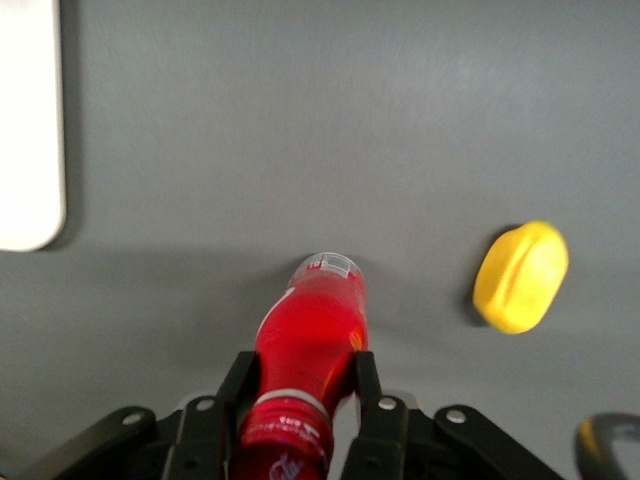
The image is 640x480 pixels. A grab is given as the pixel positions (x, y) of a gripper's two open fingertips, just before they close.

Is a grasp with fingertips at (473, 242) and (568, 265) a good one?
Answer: Yes

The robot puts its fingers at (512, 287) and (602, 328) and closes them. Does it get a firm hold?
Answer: No

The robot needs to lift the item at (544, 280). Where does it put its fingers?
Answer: [[463, 253], [561, 288]]

